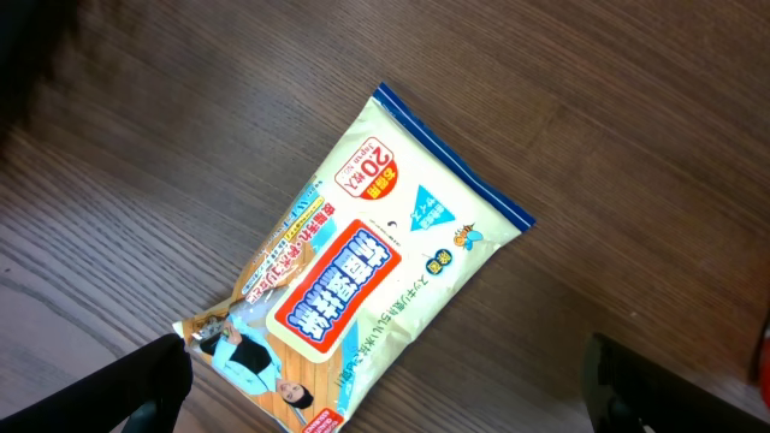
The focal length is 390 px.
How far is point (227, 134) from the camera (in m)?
0.279
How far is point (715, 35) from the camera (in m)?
0.262
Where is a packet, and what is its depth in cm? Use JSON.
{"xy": [394, 224], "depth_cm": 25.5}
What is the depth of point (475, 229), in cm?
25.7
